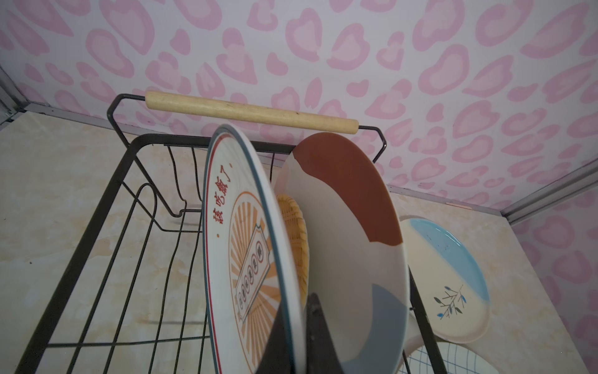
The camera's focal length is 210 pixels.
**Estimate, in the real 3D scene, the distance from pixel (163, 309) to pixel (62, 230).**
Approximately 20cm.

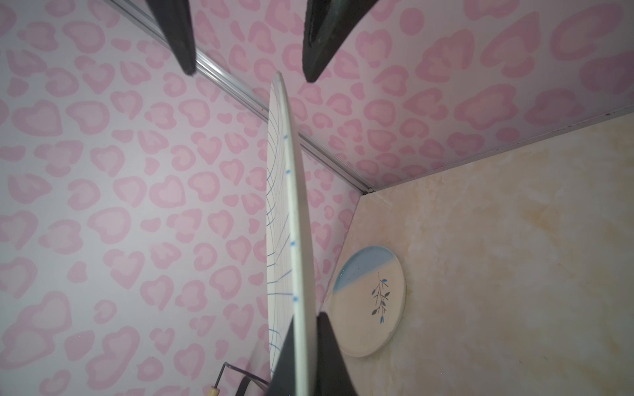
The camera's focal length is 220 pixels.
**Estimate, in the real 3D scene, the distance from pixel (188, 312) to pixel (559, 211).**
Approximately 65cm.

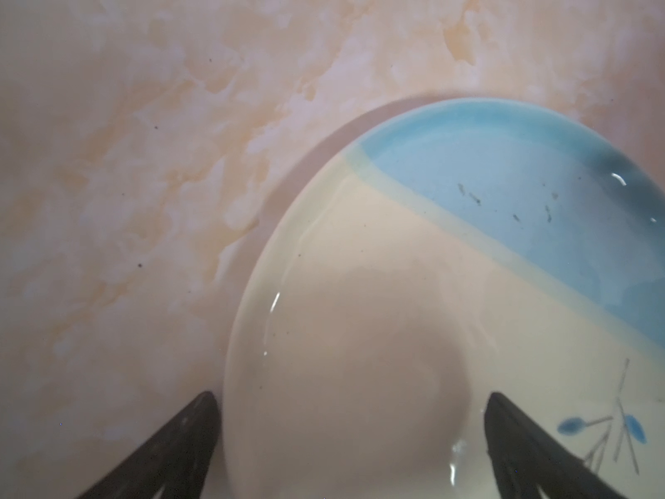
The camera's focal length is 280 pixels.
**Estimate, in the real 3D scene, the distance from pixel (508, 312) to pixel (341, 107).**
Approximately 11cm.

